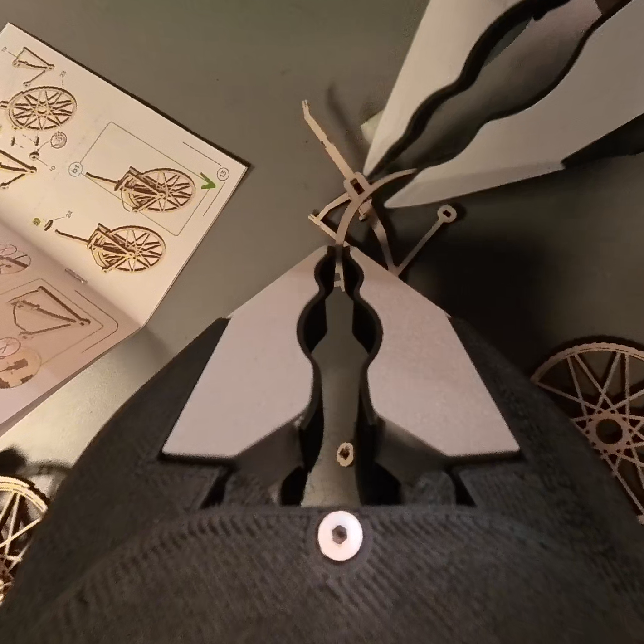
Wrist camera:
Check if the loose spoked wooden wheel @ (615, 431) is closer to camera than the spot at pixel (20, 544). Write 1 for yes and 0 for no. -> 1
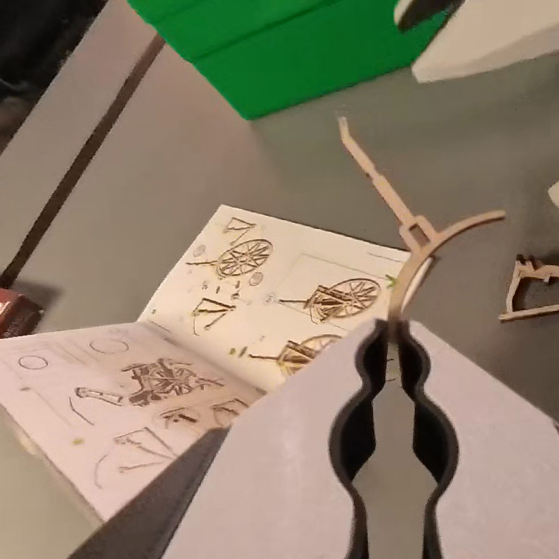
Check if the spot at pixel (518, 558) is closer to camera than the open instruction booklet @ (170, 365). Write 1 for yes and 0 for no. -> 1
